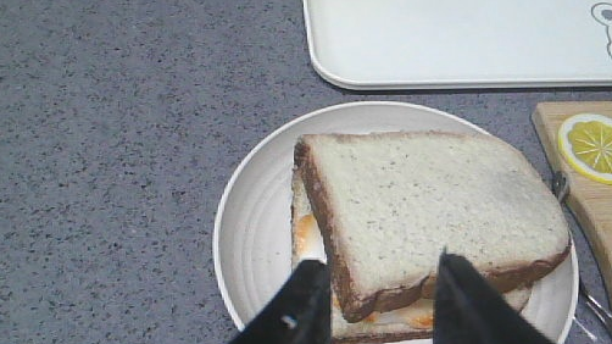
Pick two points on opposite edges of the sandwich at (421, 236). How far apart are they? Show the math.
True size ≈ 15.0 cm
Edge pixels: (293, 240), (568, 232)
Size in the image = √((568 - 293)² + (240 - 232)²) = 275 px
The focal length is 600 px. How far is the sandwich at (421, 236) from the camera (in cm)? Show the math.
Distance from the camera = focal length × true size / size in the image = 600 × 15.0 / 275 = 32.7 cm
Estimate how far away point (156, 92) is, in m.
0.401
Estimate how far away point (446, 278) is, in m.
0.108
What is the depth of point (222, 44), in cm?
44.0
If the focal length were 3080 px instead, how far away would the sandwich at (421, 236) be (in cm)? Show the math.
Distance from the camera = focal length × true size / size in the image = 3080 × 15.0 / 275 = 168.0 cm
